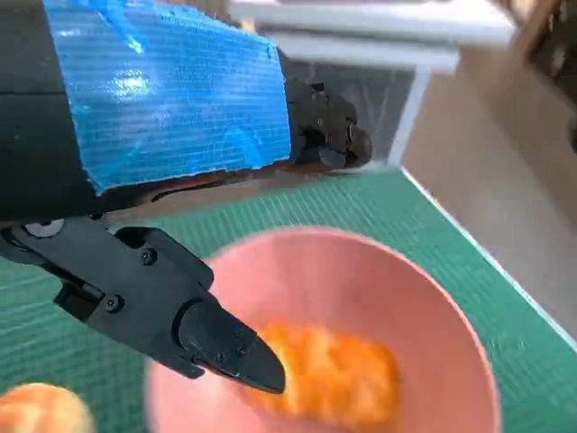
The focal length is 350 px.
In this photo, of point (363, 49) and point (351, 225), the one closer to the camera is point (351, 225).
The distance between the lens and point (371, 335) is eleven inches.
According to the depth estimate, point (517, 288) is fourteen inches from the camera.
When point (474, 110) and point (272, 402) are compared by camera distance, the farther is point (474, 110).
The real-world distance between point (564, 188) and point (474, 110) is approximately twenty-nine inches.
